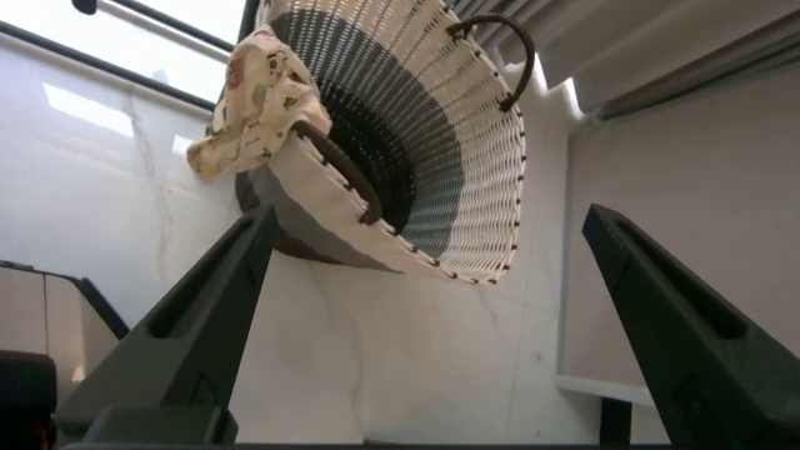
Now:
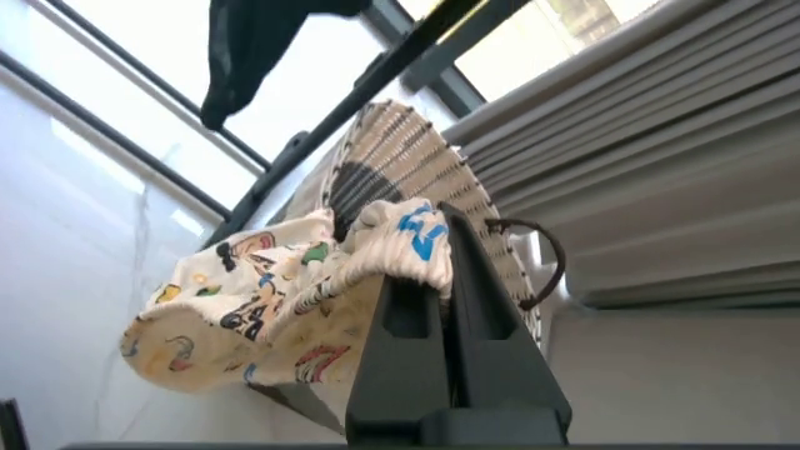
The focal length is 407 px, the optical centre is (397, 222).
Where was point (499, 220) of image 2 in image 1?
[460, 25]
